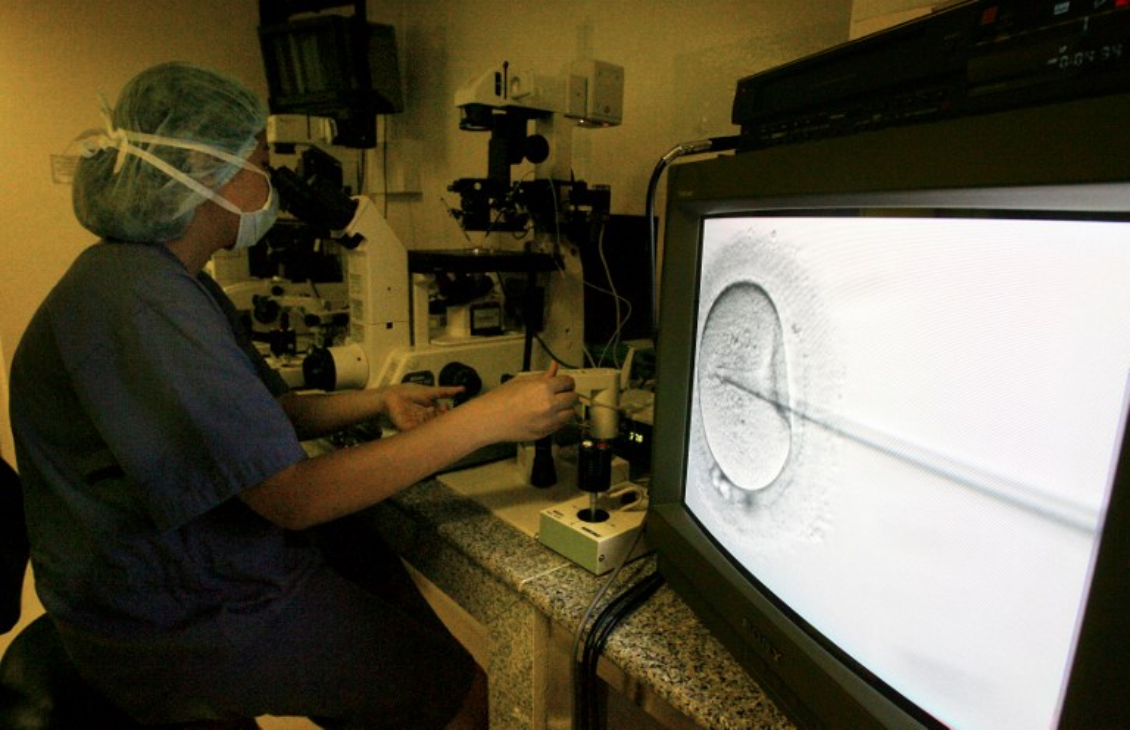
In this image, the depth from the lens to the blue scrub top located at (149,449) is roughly 0.84 m.
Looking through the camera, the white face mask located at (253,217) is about 1.12 m away.
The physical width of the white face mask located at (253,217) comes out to 0.16 m.
